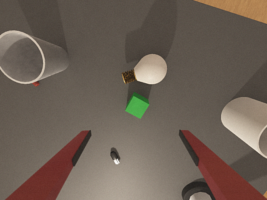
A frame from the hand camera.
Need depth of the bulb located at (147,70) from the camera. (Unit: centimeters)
The depth is 24.4 centimeters.

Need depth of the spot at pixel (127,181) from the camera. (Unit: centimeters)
The depth is 39.3 centimeters.

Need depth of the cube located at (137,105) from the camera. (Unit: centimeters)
The depth is 28.4 centimeters.

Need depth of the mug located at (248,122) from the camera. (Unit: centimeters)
The depth is 24.7 centimeters.

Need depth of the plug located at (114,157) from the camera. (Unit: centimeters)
The depth is 35.6 centimeters.

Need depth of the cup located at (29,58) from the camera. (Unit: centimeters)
The depth is 25.9 centimeters.

